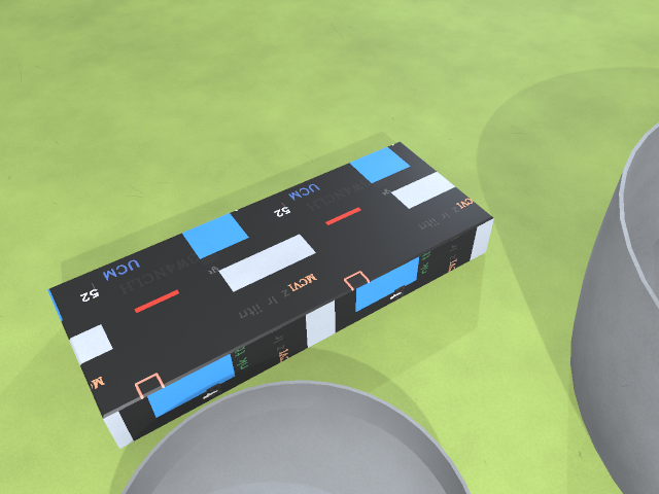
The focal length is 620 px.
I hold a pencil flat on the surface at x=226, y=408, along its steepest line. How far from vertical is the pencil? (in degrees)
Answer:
3
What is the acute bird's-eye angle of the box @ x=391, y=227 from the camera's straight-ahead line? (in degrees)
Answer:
58
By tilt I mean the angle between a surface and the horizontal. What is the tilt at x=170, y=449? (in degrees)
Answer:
85
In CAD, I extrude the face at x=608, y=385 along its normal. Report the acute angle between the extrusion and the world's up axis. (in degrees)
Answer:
86
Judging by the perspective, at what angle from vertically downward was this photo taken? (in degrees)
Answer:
44
